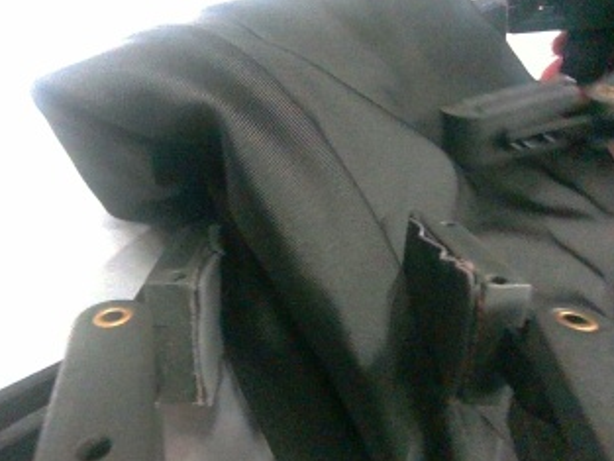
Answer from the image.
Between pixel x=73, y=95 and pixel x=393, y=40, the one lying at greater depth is pixel x=393, y=40.
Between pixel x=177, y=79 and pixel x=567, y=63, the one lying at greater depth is pixel x=567, y=63.
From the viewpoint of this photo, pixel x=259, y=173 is 0.080 m away.
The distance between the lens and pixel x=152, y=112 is 0.079 m.
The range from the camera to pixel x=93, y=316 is 0.065 m.
